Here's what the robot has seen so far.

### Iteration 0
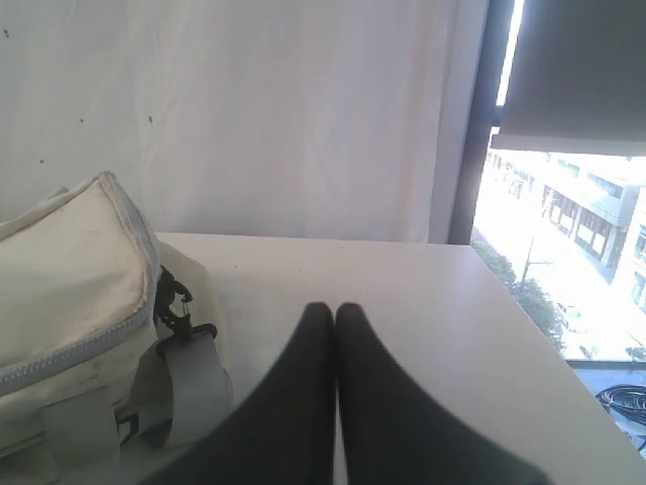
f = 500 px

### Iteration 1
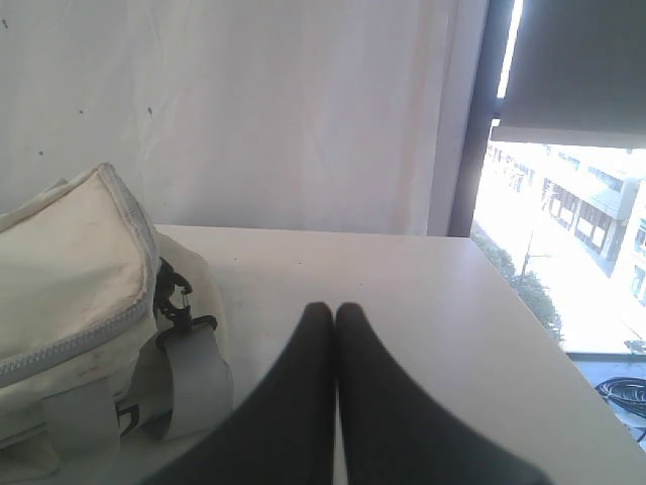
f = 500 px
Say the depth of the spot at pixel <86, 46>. 694 mm
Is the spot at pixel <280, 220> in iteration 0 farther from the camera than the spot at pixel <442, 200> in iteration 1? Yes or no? no
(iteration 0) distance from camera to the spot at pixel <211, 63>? 715 mm
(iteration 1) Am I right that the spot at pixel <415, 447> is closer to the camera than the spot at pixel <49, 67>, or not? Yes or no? yes
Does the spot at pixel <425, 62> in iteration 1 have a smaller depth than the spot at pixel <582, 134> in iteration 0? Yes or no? yes
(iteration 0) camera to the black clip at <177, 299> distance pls 440 mm
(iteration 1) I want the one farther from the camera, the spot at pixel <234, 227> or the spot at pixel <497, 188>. the spot at pixel <497, 188>
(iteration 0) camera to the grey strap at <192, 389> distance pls 366 mm
